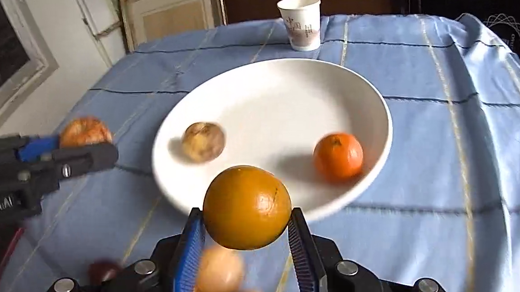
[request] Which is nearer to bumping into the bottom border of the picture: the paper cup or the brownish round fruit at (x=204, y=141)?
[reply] The brownish round fruit
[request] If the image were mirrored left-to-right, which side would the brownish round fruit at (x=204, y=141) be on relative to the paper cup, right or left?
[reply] Right
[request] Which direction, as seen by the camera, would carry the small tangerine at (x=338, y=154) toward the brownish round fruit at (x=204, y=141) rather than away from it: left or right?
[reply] Left
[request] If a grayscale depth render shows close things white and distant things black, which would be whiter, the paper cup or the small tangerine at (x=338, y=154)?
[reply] The small tangerine
